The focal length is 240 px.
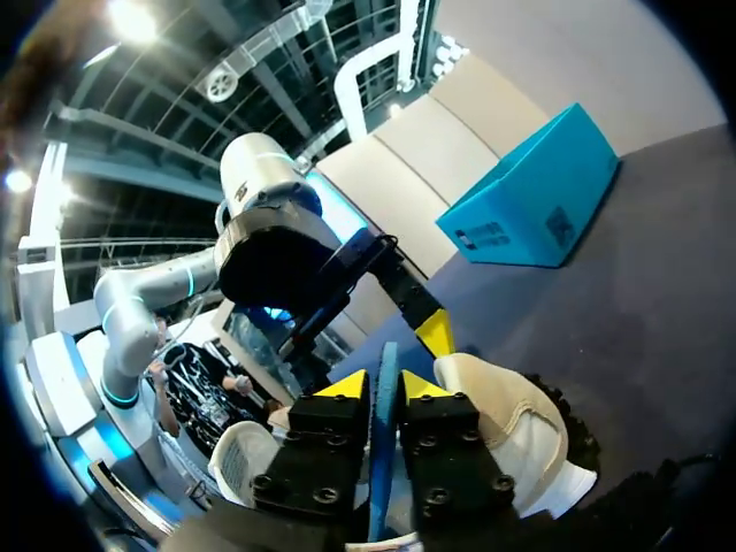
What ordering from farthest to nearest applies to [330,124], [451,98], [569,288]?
[330,124]
[451,98]
[569,288]

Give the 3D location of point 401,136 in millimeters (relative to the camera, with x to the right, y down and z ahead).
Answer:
(162, -1373, 1972)

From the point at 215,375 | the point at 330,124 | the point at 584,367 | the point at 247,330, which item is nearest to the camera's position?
the point at 584,367

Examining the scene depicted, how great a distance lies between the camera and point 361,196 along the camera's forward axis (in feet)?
6.041

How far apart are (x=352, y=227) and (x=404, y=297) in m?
1.700

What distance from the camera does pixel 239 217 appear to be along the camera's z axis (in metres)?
0.127

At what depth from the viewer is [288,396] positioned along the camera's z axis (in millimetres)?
2351

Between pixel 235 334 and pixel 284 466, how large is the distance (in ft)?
9.133

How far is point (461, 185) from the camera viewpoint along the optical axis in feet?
6.667

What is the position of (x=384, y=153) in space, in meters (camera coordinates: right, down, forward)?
(0.000, -1.168, 1.970)

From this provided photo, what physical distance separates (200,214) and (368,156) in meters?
4.852

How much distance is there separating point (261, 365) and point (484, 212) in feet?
8.756

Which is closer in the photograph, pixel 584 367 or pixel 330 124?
pixel 584 367

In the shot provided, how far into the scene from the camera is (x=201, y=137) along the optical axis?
292.2cm

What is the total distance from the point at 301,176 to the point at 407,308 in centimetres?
17.6

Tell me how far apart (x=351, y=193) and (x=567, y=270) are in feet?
5.872

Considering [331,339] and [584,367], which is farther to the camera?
[331,339]

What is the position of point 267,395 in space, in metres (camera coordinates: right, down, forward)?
(-1.331, 1.274, 2.310)

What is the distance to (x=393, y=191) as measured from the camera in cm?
193.0

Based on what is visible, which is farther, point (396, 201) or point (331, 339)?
point (331, 339)

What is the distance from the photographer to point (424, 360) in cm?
39.2

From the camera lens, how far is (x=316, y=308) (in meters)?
0.179

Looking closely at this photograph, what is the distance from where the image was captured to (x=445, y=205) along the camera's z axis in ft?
6.745
